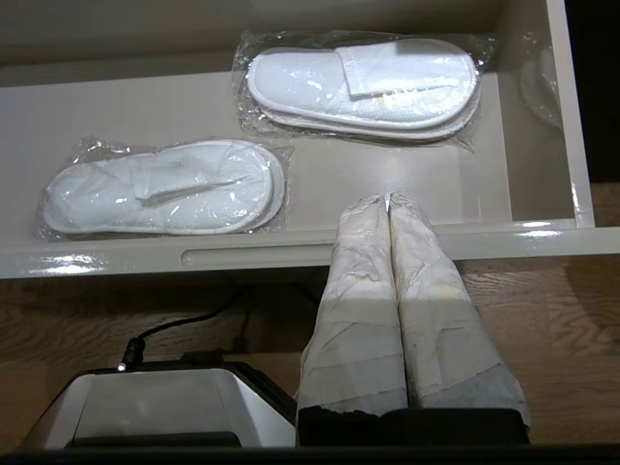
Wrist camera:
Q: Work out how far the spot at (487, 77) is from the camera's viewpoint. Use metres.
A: 0.495
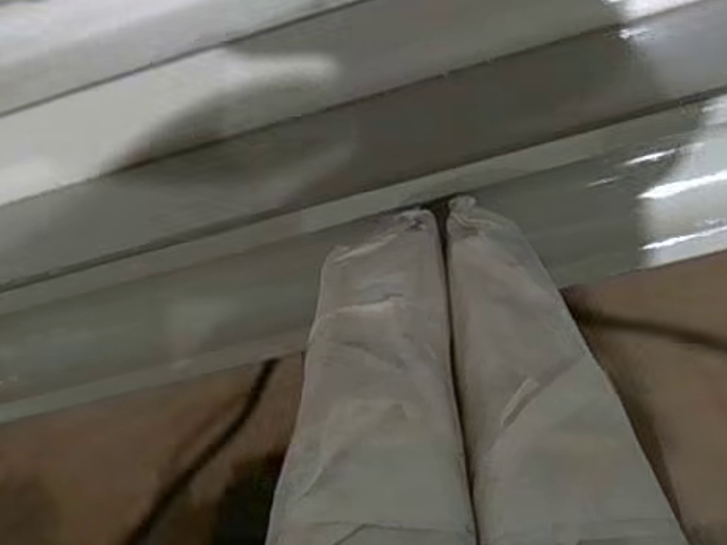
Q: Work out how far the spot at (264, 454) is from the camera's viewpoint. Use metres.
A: 0.815
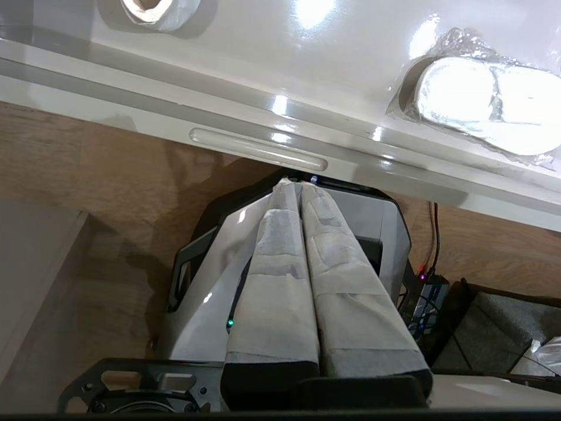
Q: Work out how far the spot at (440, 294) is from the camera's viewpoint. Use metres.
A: 1.239
